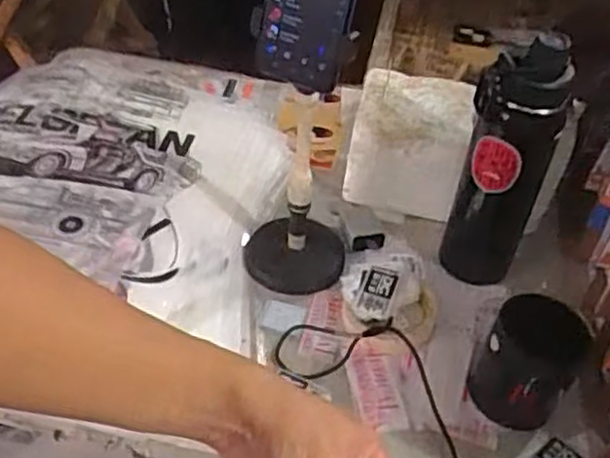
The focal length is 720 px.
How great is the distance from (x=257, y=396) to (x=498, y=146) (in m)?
0.378

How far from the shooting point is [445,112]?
0.827 metres

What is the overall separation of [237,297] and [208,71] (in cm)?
47.5

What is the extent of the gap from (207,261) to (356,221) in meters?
0.197

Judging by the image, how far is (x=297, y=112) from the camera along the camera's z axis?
1027mm

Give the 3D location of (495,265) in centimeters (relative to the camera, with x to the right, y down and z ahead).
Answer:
(21.9, 4.2, 82.8)

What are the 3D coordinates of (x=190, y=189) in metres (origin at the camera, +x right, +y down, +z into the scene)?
(-0.137, -0.047, 0.860)

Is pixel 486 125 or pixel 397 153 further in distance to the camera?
pixel 397 153

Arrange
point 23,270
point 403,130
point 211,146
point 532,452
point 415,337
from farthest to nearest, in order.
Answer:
point 211,146, point 403,130, point 415,337, point 532,452, point 23,270

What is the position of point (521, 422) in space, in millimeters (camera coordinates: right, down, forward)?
(198, 177, 660)

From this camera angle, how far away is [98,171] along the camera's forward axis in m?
0.844

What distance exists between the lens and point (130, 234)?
30.50 inches

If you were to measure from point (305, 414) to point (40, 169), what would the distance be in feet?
1.850

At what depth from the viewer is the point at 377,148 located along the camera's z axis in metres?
0.825

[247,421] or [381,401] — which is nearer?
[247,421]

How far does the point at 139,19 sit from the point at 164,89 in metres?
1.726

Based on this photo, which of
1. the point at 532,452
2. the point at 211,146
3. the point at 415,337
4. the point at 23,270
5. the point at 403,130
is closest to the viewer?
the point at 23,270

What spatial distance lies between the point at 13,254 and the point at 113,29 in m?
2.533

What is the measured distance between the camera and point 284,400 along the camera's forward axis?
41.1cm

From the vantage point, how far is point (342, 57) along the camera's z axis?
1.896 feet

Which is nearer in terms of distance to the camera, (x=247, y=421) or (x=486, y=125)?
(x=247, y=421)

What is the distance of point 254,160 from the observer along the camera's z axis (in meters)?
0.936

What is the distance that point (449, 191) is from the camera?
0.829 m
